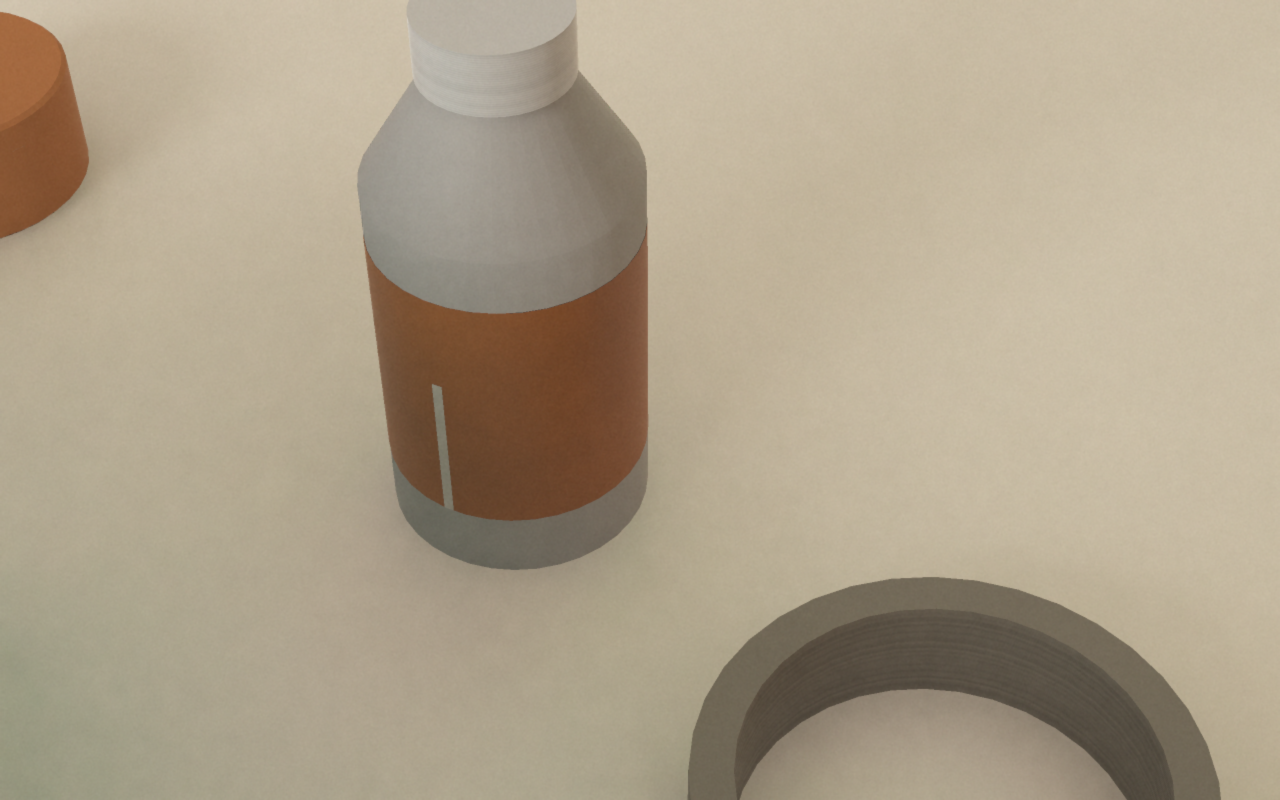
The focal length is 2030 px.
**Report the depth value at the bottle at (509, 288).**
36.7 cm

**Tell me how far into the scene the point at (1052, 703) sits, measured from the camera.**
38.6 cm

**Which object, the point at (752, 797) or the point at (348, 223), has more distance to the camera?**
the point at (348, 223)

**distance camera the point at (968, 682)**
39.3 cm

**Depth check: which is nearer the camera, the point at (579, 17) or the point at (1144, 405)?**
the point at (1144, 405)

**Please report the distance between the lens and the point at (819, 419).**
45.1 cm

